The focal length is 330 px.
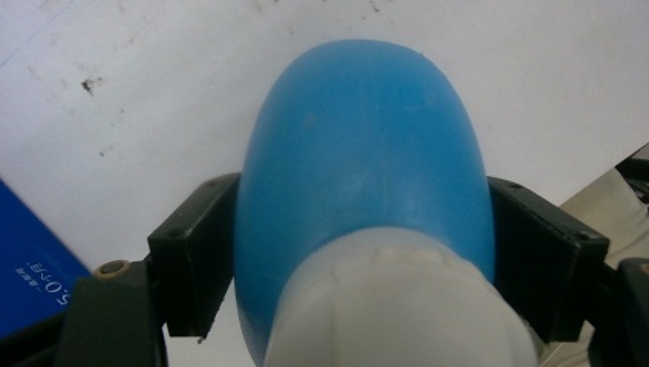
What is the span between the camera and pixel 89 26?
200 mm

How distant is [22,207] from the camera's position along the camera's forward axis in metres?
0.215

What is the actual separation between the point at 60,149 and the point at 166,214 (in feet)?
0.255

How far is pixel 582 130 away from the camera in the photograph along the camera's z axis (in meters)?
0.222

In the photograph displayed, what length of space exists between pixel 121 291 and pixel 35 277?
19.5cm

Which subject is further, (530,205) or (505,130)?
(505,130)

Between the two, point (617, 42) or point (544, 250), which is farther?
point (617, 42)

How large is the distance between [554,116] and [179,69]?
0.805 ft

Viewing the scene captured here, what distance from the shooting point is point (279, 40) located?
8.08 inches

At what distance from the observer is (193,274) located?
0.228ft

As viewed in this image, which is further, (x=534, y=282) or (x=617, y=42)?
(x=617, y=42)

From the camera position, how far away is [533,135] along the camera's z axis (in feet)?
0.727

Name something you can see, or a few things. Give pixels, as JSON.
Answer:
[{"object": "bottle", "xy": [368, 153]}, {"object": "white cap", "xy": [398, 306]}]

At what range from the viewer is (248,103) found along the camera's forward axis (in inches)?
8.32

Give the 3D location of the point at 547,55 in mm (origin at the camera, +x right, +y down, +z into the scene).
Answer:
(143, -83, 212)

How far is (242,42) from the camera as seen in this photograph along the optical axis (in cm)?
20.5

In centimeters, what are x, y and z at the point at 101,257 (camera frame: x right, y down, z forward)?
(-15.3, 5.1, 22.6)

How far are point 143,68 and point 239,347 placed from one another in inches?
7.97
